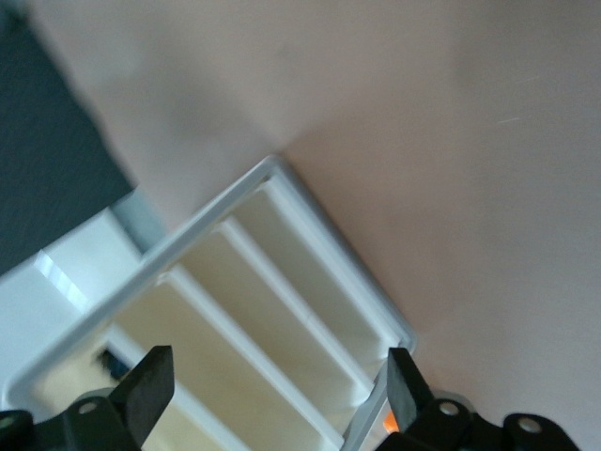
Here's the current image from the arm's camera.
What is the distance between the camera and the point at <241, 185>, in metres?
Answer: Looking through the camera, the point at <241, 185> is about 0.345 metres away.
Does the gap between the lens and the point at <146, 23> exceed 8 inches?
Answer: yes
